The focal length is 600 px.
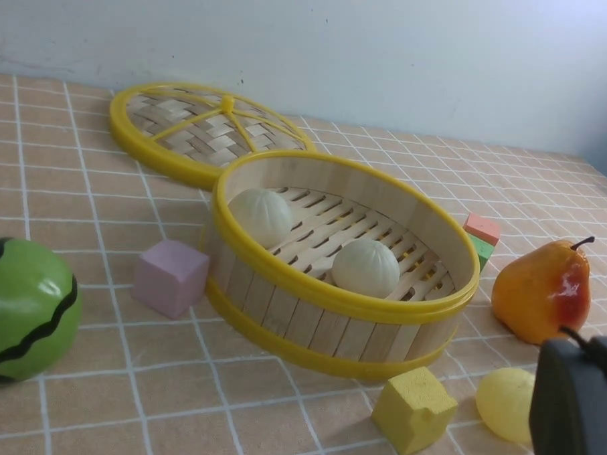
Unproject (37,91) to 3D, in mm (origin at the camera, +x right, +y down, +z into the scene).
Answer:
(-280, -144, 664)

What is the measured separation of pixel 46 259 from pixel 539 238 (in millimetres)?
588

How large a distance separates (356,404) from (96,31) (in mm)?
518

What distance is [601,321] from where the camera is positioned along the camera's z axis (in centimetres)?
60.1

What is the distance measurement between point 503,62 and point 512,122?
123 mm

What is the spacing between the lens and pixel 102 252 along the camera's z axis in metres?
0.46

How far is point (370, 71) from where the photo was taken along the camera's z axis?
85.2 centimetres

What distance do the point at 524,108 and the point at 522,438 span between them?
72.9 cm

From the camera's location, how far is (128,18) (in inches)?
27.53

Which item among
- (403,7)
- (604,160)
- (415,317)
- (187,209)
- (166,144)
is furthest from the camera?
(604,160)

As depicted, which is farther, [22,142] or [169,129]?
[169,129]

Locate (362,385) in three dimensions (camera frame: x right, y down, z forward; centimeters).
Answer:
(4.1, 11.0, 41.8)

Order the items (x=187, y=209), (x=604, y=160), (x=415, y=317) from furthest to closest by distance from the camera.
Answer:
1. (x=604, y=160)
2. (x=187, y=209)
3. (x=415, y=317)

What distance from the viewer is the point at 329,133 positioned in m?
0.83

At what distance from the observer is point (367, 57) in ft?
2.75

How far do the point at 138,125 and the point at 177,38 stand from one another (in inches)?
6.50

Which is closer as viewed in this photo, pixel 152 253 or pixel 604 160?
pixel 152 253

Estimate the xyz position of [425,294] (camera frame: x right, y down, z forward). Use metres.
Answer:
(0.100, 0.055, 0.489)

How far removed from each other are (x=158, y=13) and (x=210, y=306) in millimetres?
411

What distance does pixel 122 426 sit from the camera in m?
0.34

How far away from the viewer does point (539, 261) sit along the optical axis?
50.4 centimetres

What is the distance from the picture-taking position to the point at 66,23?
68.0 centimetres

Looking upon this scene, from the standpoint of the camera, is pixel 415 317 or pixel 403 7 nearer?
pixel 415 317
